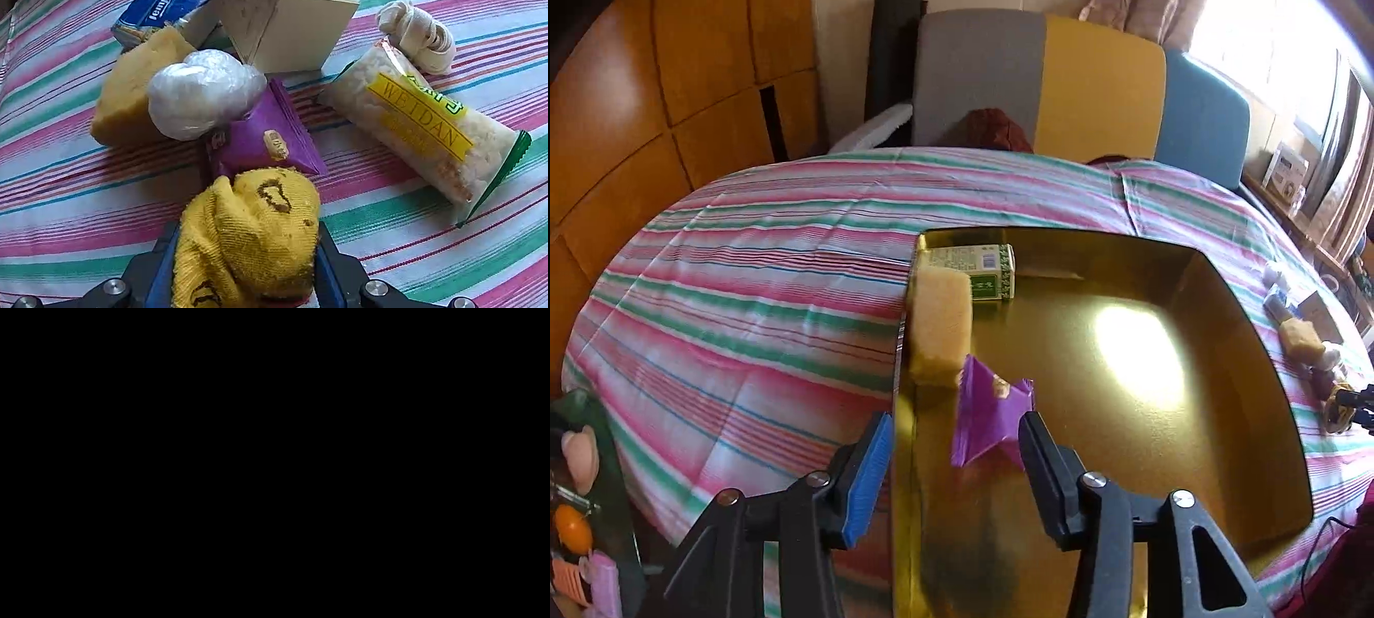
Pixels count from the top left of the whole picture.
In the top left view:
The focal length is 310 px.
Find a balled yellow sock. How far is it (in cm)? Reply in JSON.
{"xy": [246, 237], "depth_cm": 9.8}
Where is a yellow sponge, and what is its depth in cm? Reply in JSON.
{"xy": [130, 92], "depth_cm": 16.6}
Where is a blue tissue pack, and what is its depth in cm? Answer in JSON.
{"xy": [156, 10], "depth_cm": 20.4}
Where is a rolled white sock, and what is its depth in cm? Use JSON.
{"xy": [417, 30], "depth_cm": 13.9}
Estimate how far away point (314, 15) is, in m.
0.14
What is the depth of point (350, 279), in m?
0.08
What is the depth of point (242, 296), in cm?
9.7
